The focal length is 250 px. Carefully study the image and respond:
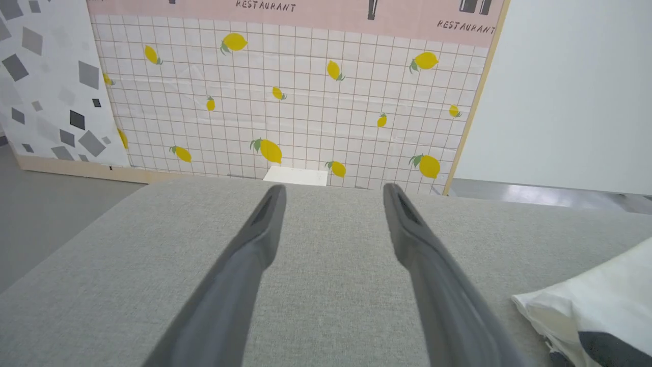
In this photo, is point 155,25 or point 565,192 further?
point 565,192

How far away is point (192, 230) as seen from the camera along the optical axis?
319 millimetres

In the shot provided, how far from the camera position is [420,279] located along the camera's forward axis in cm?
8.5

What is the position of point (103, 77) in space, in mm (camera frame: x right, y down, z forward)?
(-769, -340, 844)

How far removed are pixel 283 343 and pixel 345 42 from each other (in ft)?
2.60

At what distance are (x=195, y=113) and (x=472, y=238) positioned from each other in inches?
36.26

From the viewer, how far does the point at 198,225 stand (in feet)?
1.08

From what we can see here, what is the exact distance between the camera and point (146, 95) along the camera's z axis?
34.36 inches

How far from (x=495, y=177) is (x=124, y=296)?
1.34m

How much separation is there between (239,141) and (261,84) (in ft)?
0.77

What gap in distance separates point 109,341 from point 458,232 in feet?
1.29

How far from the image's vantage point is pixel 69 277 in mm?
244

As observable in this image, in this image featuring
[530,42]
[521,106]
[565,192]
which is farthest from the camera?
[565,192]

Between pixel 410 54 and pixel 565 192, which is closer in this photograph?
pixel 410 54

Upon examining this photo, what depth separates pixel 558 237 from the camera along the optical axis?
0.34 metres

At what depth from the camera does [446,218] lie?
372 mm

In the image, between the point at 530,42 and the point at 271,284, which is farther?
the point at 530,42

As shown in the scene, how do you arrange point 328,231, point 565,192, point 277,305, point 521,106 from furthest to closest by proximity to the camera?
point 565,192, point 521,106, point 328,231, point 277,305

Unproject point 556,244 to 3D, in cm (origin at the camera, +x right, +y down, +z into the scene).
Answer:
(32.0, 9.7, 33.0)

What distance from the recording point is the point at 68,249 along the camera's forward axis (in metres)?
0.28

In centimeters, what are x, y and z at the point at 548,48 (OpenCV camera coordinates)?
(83.0, -46.8, 88.1)

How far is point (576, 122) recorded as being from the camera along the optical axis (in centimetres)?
100.2

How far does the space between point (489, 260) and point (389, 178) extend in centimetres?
68.8
